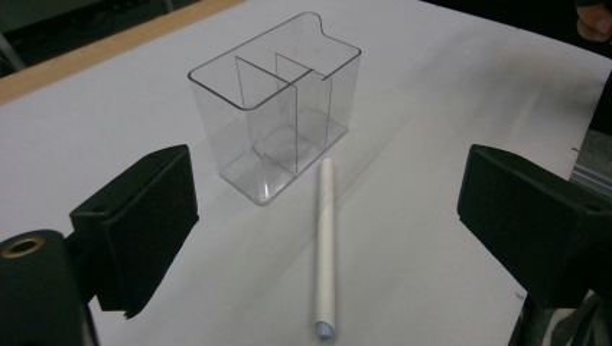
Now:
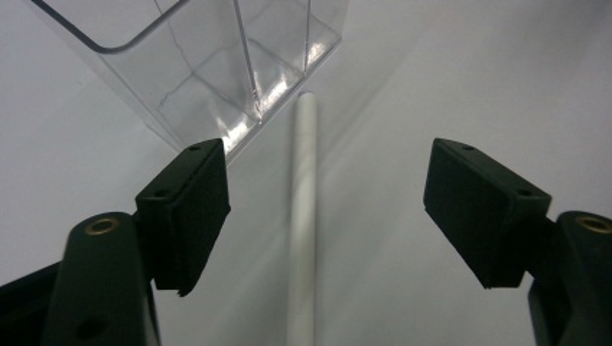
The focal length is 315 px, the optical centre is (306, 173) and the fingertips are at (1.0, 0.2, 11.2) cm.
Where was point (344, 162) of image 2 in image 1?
[353, 200]
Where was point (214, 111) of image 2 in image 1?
[264, 170]
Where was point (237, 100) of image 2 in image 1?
[282, 163]
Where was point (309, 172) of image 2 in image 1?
[330, 202]
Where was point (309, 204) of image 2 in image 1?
[330, 222]
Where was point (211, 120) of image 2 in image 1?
[262, 175]
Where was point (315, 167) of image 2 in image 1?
[333, 201]
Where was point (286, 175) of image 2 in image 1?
[313, 207]
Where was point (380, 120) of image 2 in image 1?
[376, 176]
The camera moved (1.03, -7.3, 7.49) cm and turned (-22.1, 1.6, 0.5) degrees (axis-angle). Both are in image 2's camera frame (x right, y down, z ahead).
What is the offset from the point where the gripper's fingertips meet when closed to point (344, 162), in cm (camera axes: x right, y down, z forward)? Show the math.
Match in image 1: (353, 200)
Lens distortion: small
Corrected for the turn = (353, 200) rotated by (22.1, -1.6, -0.5) degrees = (345, 75)
Shift in y = 75 − 162 = -87 px
Pixels from centre = 75 − 173 = -98 px
Depth = (focal length × move down − pixels from centre × move ahead) ÷ shift = (315 × (-7.3) − (-98) × 7.49) ÷ (-87) = (-2299.5 − (-734.02)) ÷ (-87) = -1565.48 ÷ (-87) = 18.0 cm
Right of the camera = (x − centre x) × depth ÷ focal length = (344 − 306) × 18.0 ÷ 315 = 2.2 cm
Down from the camera = (y − centre y) × depth ÷ focal length = (162 − 173) × 18.0 ÷ 315 = -0.6 cm
From the fingertips = (right, down, depth) − fingertips = (2.2, -0.6, 18.0) − (1.0, 0.2, 11.2) = (1.2, -0.8, 6.8) cm
Would closing now pinch that exact spot? no
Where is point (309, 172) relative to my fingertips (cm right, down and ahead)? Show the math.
Match in image 1: (330, 202)
Lens distortion: small
Corrected for the turn = (330, 202) rotated by (22.1, -1.6, -0.5) degrees = (322, 78)
Shift in y = 78 − 172 = -94 px
Pixels from centre = 78 − 173 = -95 px
Depth = (focal length × move down − pixels from centre × move ahead) ÷ shift = (315 × (-7.3) − (-95) × 7.49) ÷ (-94) = (-2299.5 − (-711.55)) ÷ (-94) = -1587.95 ÷ (-94) = 16.9 cm
Right of the camera = (x − centre x) × depth ÷ focal length = (309 − 306) × 16.9 ÷ 315 = 0.2 cm
Down from the camera = (y − centre y) × depth ÷ focal length = (172 − 173) × 16.9 ÷ 315 = -0.1 cm
From the fingertips = (right, down, depth) − fingertips = (0.2, -0.1, 16.9) − (1.0, 0.2, 11.2) = (-0.8, -0.3, 5.7) cm
Would closing now pinch that exact spot? no
